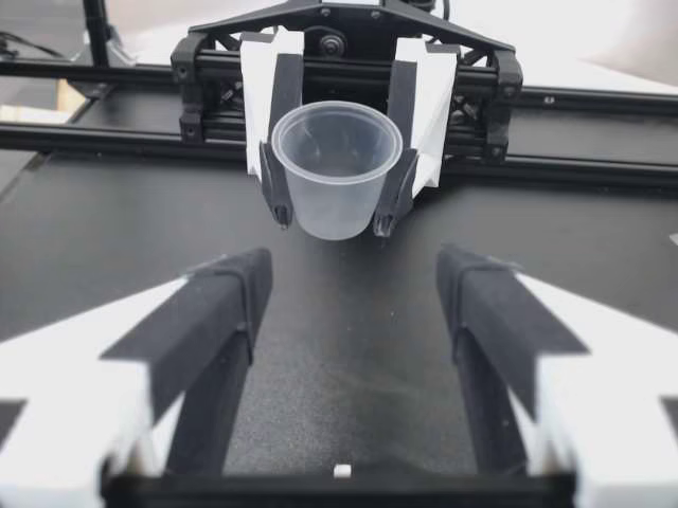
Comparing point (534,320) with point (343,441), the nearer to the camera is point (534,320).
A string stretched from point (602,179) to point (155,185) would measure 42.9 cm.
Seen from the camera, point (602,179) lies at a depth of 65.8 cm.
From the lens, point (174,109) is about 75.0 cm away.
